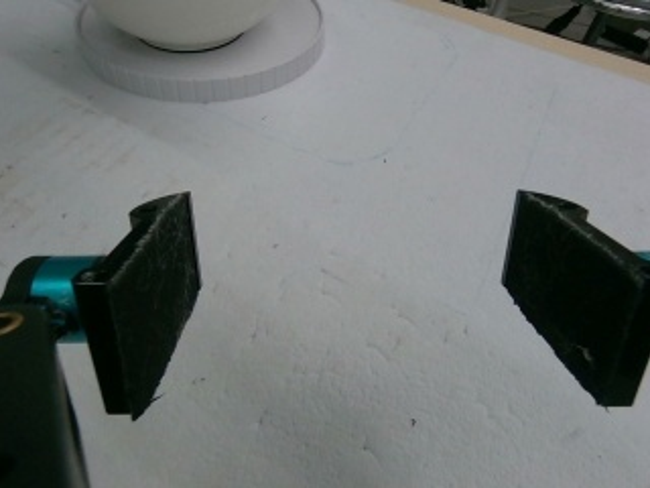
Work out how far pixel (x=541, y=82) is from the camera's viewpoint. Around 12.0 inches.
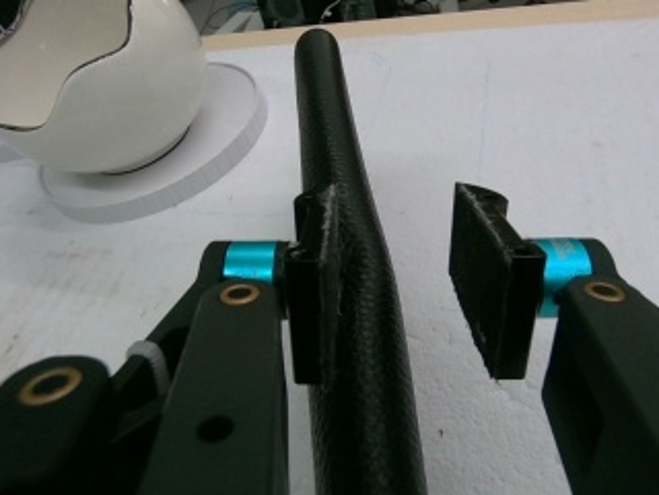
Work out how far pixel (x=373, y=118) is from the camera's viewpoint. Around 11.6 inches.
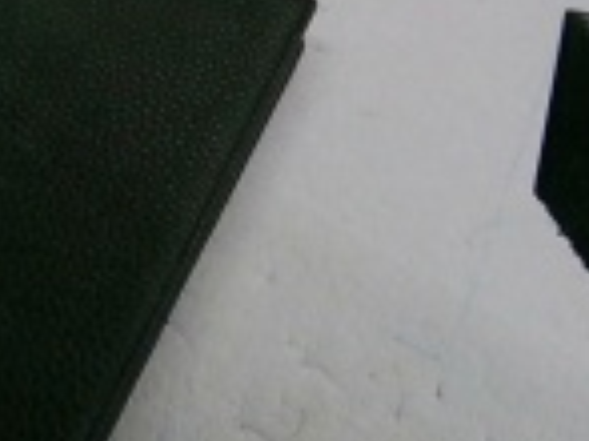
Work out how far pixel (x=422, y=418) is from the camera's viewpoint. Around 7.3 inches.
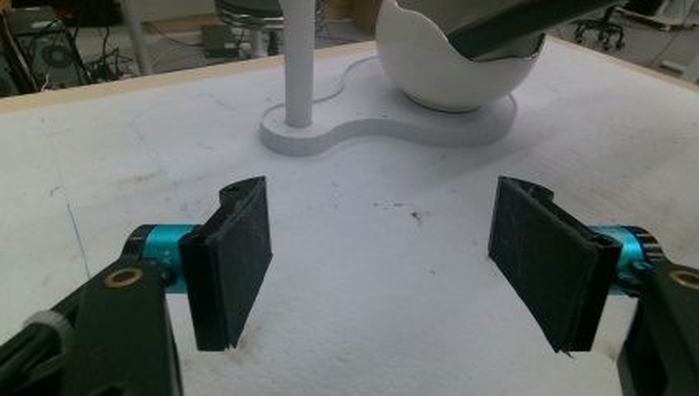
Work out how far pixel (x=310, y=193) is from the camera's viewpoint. Around 9.3 inches.
